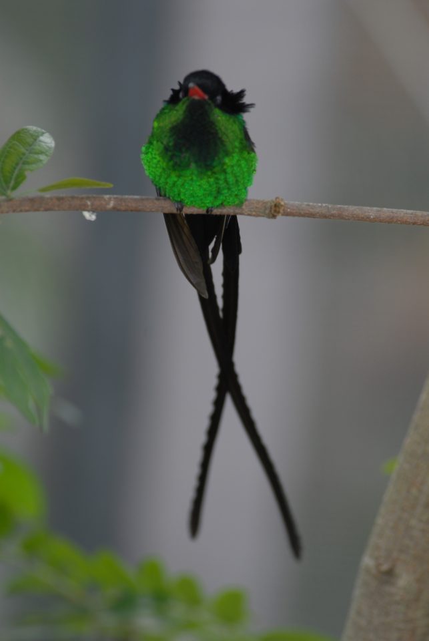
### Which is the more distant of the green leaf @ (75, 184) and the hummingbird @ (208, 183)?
hummingbird

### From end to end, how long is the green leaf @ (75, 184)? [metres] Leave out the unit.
0.026

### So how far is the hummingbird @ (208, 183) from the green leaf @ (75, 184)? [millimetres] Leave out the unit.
85

